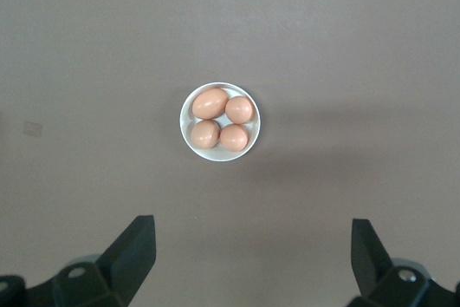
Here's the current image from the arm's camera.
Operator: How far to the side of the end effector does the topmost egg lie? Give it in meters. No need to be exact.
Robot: left: 0.09
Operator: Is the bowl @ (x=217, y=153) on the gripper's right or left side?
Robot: left
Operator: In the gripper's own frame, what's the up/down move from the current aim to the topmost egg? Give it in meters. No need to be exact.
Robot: up: 0.02
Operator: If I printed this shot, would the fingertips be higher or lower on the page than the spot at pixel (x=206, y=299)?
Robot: higher
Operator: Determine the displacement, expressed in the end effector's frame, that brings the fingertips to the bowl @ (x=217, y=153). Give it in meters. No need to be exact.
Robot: left: 0.08; down: 0.06; forward: 0.35
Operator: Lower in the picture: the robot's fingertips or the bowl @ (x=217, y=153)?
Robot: the robot's fingertips
